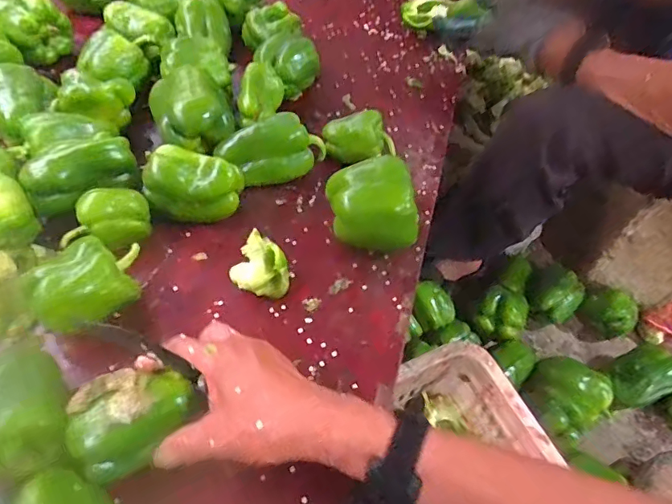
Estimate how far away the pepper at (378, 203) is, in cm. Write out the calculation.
Endpoints: (381, 155), (381, 252)
Physical size ~ 10.6 cm
Apparent size = 252 - 155 = 97 px
Focal length ~ 510 px
Depth = focal length * physical size / apparent size = 510 * 10.6 / 97 = 55.7 cm
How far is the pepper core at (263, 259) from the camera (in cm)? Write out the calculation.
Endpoints: (232, 266), (285, 295)
Physical size ~ 6.2 cm
Apparent size = sqrt((285 - 232)**2 + (295 - 266)**2) = 60 px
Depth = focal length * physical size / apparent size = 510 * 6.2 / 60 = 52.7 cm
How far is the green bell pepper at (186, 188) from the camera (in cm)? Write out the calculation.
Endpoints: (141, 181), (244, 181)
Physical size ~ 11.5 cm
Apparent size = 244 - 141 = 103 px
Depth = focal length * physical size / apparent size = 510 * 11.5 / 103 = 56.9 cm
